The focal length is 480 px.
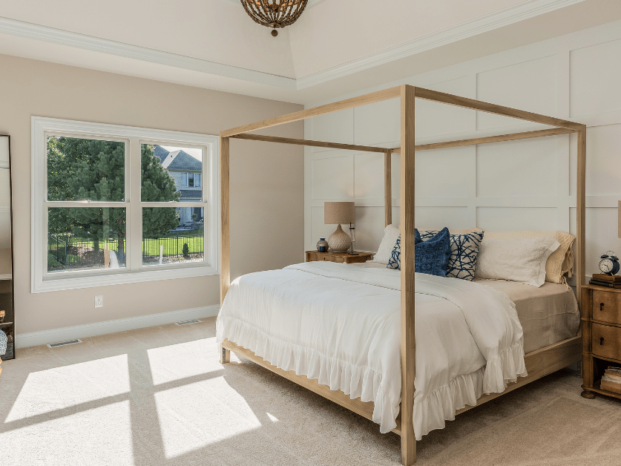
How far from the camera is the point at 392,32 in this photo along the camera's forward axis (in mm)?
3879

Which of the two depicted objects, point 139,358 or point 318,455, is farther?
point 139,358

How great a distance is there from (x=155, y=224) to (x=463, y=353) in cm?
347

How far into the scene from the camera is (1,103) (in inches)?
150

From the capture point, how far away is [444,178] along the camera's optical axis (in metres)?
4.31

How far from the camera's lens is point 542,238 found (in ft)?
10.8

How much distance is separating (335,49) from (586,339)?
3108 millimetres

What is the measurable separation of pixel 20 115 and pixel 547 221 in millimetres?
4290

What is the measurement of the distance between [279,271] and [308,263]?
381mm

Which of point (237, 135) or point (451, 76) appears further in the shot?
point (451, 76)

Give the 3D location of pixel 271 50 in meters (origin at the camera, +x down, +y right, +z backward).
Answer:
(-1.77, -0.38, -4.61)

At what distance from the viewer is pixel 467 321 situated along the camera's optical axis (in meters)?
2.50

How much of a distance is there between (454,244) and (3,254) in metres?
3.55

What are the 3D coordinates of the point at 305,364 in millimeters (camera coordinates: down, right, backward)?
(764, -32, -2760)

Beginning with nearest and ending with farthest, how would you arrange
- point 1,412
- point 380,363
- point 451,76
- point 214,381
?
1. point 380,363
2. point 1,412
3. point 214,381
4. point 451,76

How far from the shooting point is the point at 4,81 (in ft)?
12.6

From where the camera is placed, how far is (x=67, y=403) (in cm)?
288

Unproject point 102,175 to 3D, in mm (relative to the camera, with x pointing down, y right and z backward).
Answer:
(-548, -1983, -4514)

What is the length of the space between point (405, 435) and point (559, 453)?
78cm

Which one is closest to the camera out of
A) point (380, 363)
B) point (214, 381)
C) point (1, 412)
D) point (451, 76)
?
point (380, 363)

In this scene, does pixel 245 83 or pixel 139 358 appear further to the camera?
pixel 245 83

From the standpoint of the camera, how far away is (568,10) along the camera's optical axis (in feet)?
9.87

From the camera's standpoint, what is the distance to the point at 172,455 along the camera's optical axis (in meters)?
2.30
